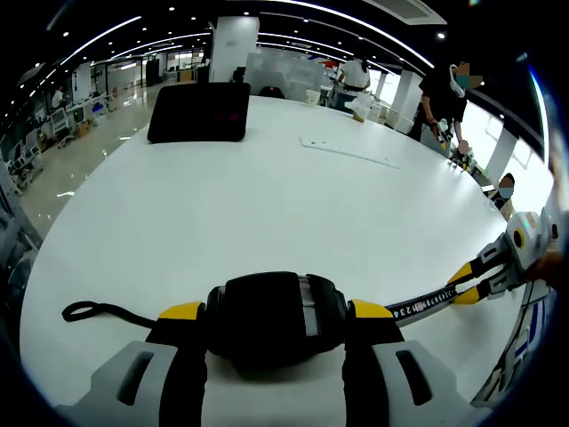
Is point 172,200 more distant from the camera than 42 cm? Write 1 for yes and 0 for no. 0
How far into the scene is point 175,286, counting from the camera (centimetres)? 15.4 cm
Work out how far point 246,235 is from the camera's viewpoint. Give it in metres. 0.213 m
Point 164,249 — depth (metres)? 0.179 m
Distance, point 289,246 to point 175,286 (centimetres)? 13.0 cm
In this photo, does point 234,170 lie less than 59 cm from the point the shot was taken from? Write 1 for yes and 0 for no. 1
